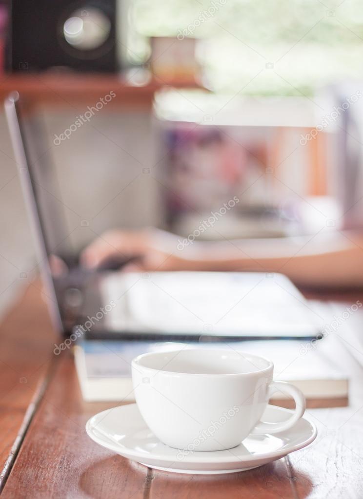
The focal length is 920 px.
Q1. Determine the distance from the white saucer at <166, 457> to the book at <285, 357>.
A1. It's about 10.0in.

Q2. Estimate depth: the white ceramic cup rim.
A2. It's about 24.0in away.

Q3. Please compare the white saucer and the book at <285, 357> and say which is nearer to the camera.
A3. Closer: the white saucer

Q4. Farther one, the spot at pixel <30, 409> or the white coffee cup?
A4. The spot at pixel <30, 409> is further away.

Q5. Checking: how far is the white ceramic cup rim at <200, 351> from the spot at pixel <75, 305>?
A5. About 15.6in.

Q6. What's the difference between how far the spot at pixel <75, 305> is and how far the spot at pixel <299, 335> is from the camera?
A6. Depth difference is 6.1in.

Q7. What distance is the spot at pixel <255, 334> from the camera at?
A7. That's 33.0in.

